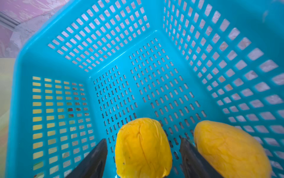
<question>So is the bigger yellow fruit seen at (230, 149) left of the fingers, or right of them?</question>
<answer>right</answer>
